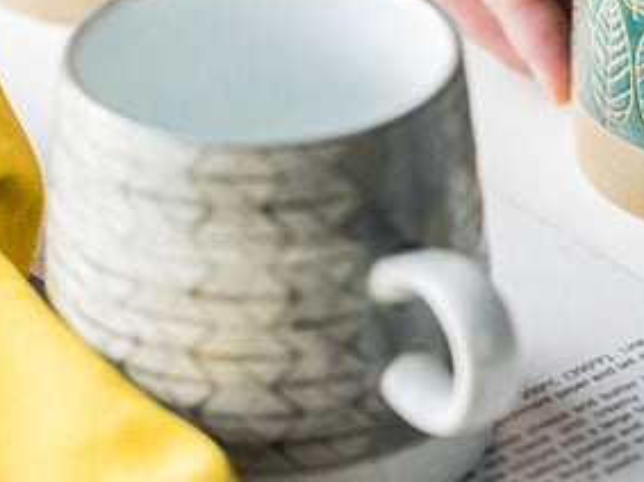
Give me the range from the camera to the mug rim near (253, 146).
55.4 centimetres
